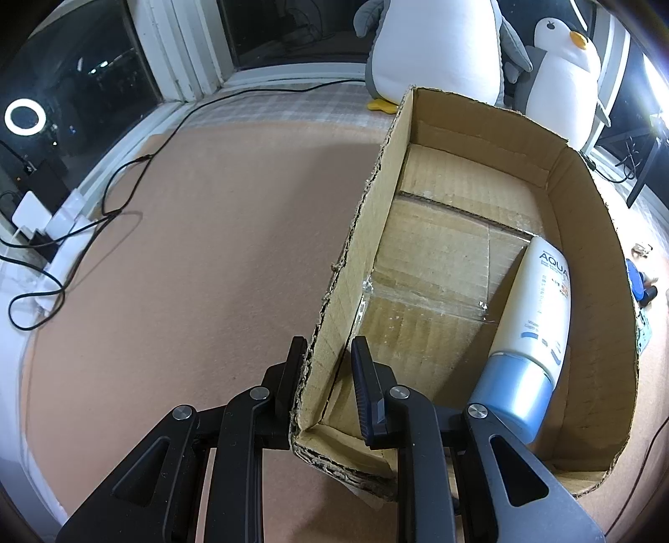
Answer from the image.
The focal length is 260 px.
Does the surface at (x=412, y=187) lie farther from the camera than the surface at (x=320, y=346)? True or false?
true

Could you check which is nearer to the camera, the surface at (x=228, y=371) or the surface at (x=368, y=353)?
surface at (x=368, y=353)

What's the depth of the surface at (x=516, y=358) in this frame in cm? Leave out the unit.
9.1

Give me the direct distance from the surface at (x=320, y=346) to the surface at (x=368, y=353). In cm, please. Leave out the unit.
2.9

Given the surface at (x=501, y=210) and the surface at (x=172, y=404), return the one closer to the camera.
surface at (x=172, y=404)

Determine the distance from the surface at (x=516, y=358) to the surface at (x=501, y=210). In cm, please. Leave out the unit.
13.2

